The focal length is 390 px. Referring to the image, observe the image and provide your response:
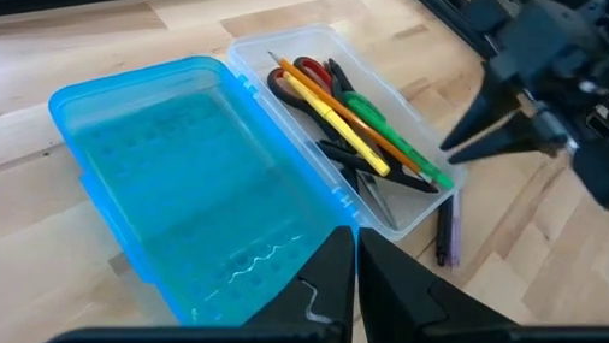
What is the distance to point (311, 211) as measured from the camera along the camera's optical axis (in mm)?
312

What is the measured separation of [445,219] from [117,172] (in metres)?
0.278

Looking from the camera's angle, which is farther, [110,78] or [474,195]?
[474,195]

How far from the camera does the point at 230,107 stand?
34.2 cm

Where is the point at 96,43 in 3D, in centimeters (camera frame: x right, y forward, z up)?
(-18.0, 34.5, 11.1)

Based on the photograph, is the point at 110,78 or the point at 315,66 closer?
the point at 110,78

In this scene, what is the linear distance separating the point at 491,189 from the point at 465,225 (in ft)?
0.236

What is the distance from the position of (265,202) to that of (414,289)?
245 mm

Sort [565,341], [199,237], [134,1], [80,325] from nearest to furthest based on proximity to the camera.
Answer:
1. [565,341]
2. [80,325]
3. [199,237]
4. [134,1]

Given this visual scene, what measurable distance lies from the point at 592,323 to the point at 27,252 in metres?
0.472

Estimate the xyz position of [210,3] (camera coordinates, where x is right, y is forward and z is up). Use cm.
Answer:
(-10.2, 42.8, 18.3)

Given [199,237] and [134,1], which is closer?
[199,237]

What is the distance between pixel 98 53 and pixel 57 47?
3.0 centimetres

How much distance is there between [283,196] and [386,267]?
0.240 metres

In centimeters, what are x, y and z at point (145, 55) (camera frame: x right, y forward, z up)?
(-14.3, 35.6, 10.4)

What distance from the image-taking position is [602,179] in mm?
238

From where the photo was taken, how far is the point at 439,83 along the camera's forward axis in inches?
19.58

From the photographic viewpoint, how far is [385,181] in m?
0.365

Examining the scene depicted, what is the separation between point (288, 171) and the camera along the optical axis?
321 millimetres

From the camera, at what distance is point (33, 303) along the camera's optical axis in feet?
0.737

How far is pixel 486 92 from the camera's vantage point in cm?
29.9

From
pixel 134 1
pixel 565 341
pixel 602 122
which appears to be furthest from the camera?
pixel 602 122

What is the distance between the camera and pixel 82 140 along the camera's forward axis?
285 millimetres
